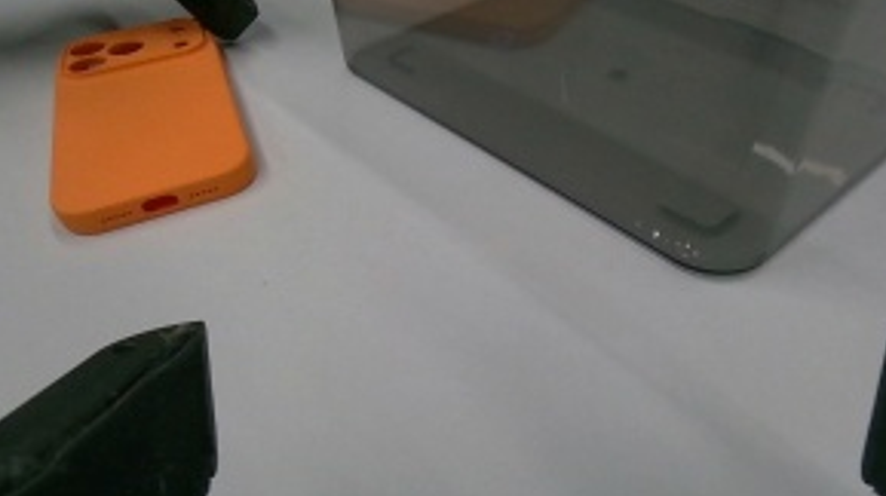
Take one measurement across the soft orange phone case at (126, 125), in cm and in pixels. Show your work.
True span ≈ 7.4 cm
Opposite edges: (54, 147), (230, 95)
Span in the image = √((230 − 54)² + (147 − 95)²) = 184 px
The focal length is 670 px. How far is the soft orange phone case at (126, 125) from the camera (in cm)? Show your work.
Distance = focal length × true span ÷ span in the image = 670 × 7.4 ÷ 184 = 26.9 cm
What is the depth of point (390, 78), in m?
0.296
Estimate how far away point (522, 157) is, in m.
0.253
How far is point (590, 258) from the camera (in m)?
0.222
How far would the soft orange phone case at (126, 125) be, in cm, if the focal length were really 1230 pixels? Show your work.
Distance = focal length × true span ÷ span in the image = 1230 × 7.4 ÷ 184 = 49.5 cm
